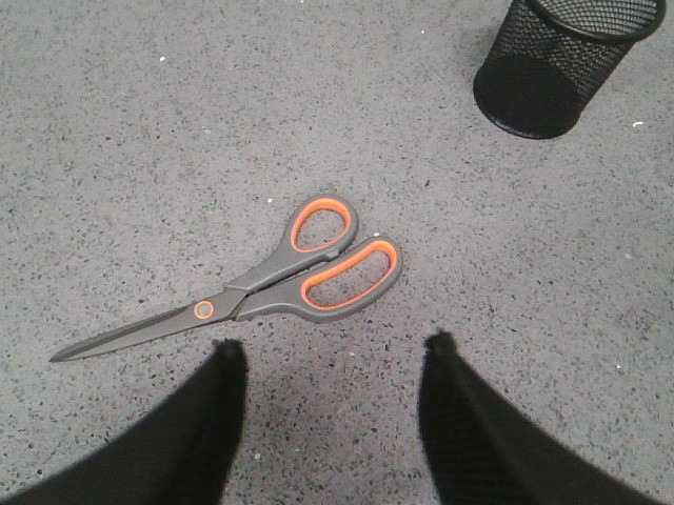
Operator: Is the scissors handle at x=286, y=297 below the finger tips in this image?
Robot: no
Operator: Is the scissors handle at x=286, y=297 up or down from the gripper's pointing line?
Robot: down
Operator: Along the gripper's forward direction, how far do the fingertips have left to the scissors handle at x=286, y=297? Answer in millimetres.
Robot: 169 mm
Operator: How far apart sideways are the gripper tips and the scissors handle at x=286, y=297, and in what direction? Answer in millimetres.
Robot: 26 mm to the left
